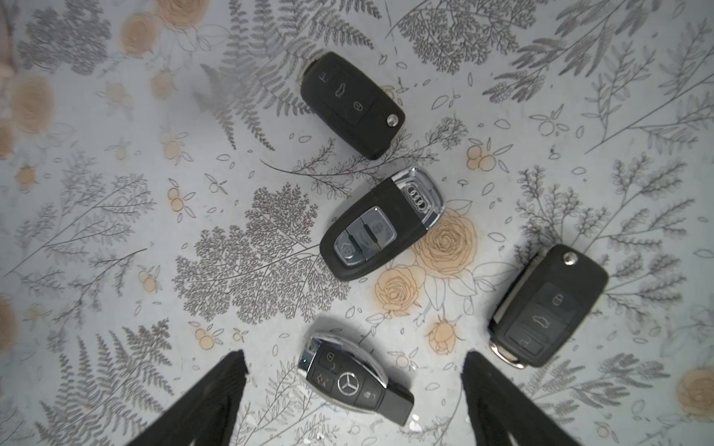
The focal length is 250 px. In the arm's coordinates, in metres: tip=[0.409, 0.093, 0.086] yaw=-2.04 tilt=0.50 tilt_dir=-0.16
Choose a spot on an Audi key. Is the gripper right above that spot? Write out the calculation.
Audi key: pixel (380, 227)
Where the gripper would land: (371, 307)
Gap right in the image ≈ 0.006 m
Gap up in the image ≈ 0.049 m
Image right, in the arm's axes = (cos(yaw), sin(yaw)) = (cos(-2.04), sin(-2.04)) = (-0.452, -0.892)
Image up, in the arm's axes = (-sin(yaw), cos(yaw)) = (0.892, -0.452)
Move = gap right × image right + gap up × image up = 0.006 × (-0.452, -0.892) + 0.049 × (0.892, -0.452) = (0.041, -0.028) m
New position = tip + move = (0.409, 0.093) + (0.041, -0.028) = (0.450, 0.065) m
Distance to move = √(0.041² + (-0.028)²) = 0.050 m
Lined up (within 0.02 m)? 0.050 ≥ 0.02, so no
